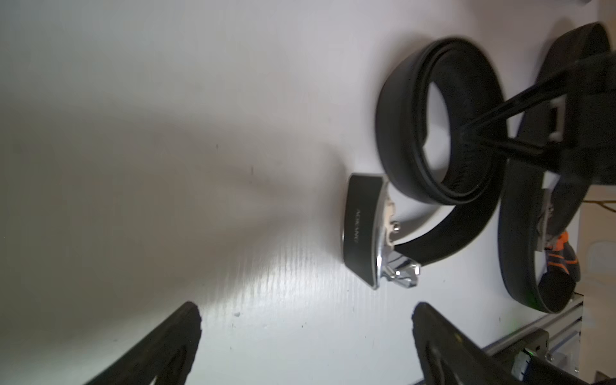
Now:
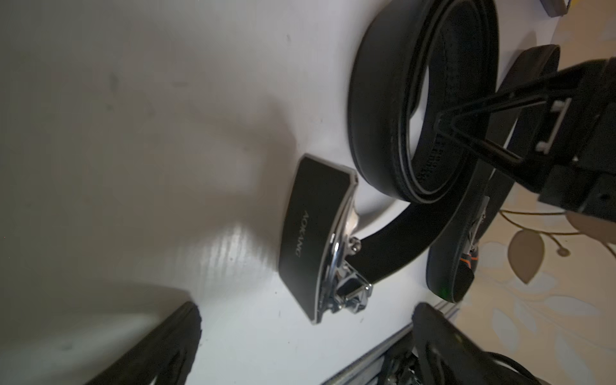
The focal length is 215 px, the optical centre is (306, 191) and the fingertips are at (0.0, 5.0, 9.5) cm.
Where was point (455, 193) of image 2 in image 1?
[491, 192]
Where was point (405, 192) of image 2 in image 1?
[437, 197]
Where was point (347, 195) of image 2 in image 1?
[382, 190]
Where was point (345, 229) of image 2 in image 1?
[384, 215]
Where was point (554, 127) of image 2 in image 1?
[557, 119]
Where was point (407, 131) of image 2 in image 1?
[423, 152]
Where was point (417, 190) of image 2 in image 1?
[449, 194]
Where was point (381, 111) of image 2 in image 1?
[400, 139]
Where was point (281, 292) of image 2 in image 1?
[352, 290]
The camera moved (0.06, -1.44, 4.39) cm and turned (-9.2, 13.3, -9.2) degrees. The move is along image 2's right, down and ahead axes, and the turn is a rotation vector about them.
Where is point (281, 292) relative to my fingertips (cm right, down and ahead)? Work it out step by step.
Match in image 1: (352, 290)
Lens distortion: small
Corrected for the turn = (352, 290) rotated by (9.2, -13.3, 9.2) degrees = (288, 251)
Shift in y = 251 - 292 = -41 px
Pixels from centre = 251 - 191 = 60 px
Depth = (focal length * move down - pixels from centre * move ahead) / shift = (215 * (-1.44) - 60 * 4.39) / (-41) = (-309.6 - 263.4) / (-41) = -573 / (-41) = 14.0 cm
Right of the camera ≈ -1.7 cm
Down from the camera ≈ 6.2 cm
Offset = (right, down, depth) - fingertips = (-1.7, 6.2, 14.0) - (0.0, 5.0, 9.5) = (-1.7, 1.2, 4.5) cm
Between the fingers? no
